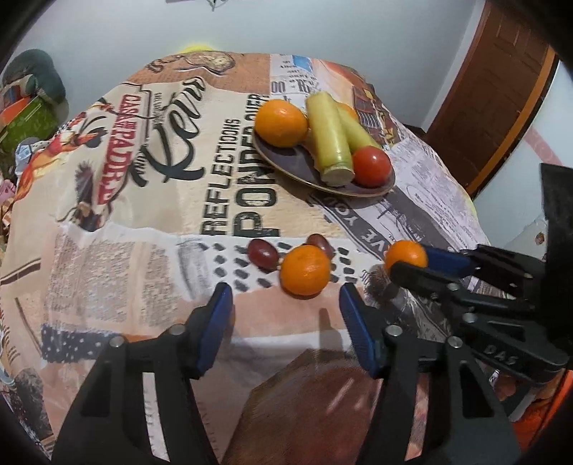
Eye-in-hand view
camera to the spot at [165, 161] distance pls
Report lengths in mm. The spot at [165, 161] sits 218mm from the camera.
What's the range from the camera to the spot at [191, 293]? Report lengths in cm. The spot at [191, 293] is at a depth of 14.7cm.
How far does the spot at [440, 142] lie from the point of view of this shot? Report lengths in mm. From the viewpoint of this photo, the spot at [440, 142] is 1643mm away.
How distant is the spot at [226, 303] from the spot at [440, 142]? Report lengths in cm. The spot at [440, 142] and the spot at [226, 303] sit about 235.0cm from each other.
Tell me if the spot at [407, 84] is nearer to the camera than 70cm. no
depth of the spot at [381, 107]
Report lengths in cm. The spot at [381, 107] has a depth from the camera of 46.6cm.
